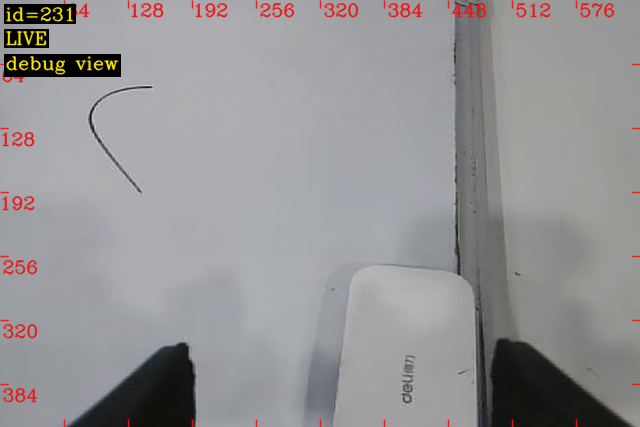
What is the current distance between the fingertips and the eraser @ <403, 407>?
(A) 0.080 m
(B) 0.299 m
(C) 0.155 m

(C) 0.155 m

